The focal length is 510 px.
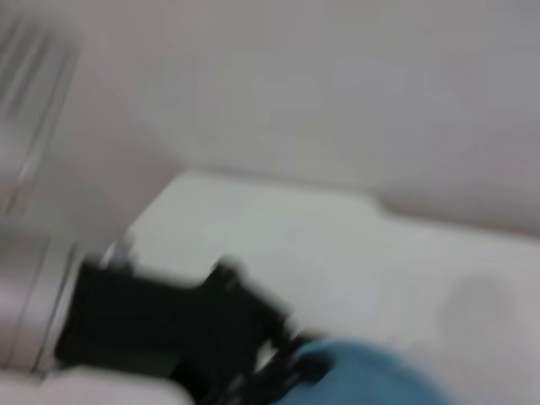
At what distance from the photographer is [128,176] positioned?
0.891 meters

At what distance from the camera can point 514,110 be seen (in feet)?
1.261

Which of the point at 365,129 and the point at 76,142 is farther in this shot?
the point at 76,142

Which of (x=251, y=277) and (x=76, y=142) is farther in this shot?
(x=76, y=142)

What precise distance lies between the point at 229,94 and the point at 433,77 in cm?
24.1

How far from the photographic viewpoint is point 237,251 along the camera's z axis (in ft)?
1.942

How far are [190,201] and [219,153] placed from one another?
0.085m

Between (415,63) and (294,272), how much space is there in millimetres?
238

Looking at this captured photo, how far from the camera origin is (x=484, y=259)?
0.437 metres

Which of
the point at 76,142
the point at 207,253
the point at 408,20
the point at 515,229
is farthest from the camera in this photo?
the point at 76,142

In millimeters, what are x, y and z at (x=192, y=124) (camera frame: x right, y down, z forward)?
(-106, -102, 656)

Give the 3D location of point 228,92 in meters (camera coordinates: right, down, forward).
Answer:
(-0.052, -0.123, 0.564)

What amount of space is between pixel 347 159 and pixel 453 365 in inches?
9.37

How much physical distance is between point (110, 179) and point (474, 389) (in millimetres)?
737

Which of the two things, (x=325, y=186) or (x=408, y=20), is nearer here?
(x=408, y=20)

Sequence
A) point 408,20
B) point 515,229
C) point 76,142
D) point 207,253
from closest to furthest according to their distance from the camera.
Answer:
point 408,20 → point 515,229 → point 207,253 → point 76,142

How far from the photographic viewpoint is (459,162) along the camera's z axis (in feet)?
1.498

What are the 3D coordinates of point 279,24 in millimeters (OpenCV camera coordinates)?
(3, -157, 448)

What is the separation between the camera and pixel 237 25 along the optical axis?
0.478 meters

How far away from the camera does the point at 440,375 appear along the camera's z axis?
0.385 metres

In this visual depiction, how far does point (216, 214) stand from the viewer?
0.662 metres

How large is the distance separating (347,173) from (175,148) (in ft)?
0.926

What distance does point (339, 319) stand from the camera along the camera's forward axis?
0.463 meters
